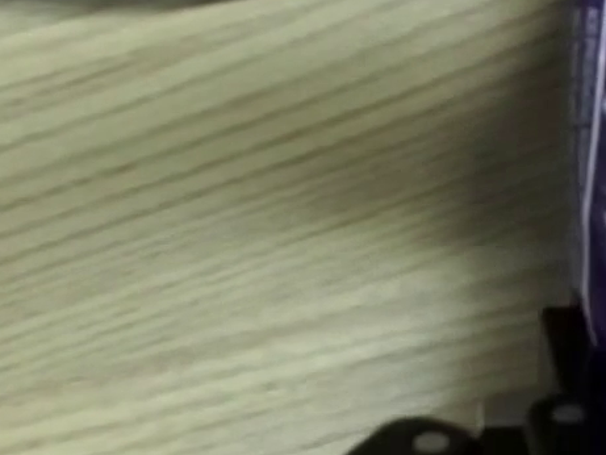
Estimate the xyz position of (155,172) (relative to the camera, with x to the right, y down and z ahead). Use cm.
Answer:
(-2.5, -0.9, 17.4)

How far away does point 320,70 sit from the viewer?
0.169m

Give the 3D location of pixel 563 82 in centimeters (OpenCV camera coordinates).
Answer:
(4.7, -2.6, 17.0)

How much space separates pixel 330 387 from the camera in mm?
186

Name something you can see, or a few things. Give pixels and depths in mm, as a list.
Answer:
- worktop (74, 238): 177 mm

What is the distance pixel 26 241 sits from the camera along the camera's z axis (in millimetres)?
177

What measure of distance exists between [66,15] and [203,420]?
0.077m

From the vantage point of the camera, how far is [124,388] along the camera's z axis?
185 millimetres

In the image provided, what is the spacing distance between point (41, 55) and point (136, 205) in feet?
0.094

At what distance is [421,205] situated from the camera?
0.176 metres

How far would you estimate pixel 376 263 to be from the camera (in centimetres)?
17.9

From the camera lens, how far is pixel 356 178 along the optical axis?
175 millimetres

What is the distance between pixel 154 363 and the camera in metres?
0.184

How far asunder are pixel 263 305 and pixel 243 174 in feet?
0.082
